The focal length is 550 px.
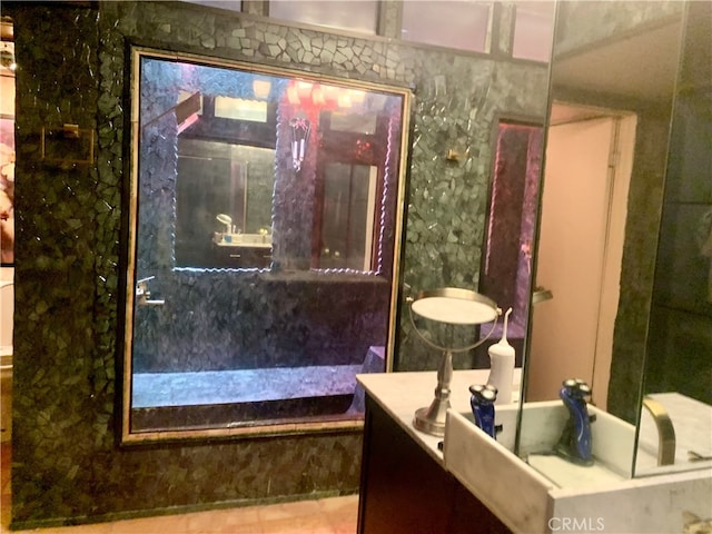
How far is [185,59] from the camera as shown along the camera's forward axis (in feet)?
7.92

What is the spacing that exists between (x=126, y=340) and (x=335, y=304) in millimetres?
1866

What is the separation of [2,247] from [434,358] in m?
2.77

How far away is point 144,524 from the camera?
98.0 inches

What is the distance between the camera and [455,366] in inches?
119

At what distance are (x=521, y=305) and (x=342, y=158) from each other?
1637 mm

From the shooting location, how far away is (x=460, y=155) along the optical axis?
2852mm

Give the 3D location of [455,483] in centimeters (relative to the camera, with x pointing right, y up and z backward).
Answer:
(24, -52, -132)

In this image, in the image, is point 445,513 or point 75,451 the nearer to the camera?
point 445,513

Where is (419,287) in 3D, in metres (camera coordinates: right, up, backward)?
(0.33, -0.11, -2.87)

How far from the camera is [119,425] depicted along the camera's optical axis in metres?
2.46

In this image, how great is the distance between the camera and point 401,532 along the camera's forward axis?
163 centimetres

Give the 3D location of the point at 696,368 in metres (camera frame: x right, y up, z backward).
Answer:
(0.93, -0.28, -1.50)

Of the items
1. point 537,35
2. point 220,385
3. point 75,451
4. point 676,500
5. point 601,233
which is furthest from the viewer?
point 220,385

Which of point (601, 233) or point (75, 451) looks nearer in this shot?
point (601, 233)

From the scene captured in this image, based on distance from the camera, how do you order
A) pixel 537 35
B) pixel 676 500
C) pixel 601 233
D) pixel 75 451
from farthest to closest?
1. pixel 537 35
2. pixel 75 451
3. pixel 601 233
4. pixel 676 500

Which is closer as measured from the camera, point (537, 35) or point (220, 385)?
point (537, 35)

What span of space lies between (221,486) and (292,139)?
2.36m

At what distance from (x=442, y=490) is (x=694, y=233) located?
93 cm

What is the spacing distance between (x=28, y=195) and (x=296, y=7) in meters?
1.45

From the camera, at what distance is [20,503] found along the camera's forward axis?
2389 millimetres

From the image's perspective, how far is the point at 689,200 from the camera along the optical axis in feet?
4.45

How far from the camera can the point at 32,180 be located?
89.7 inches
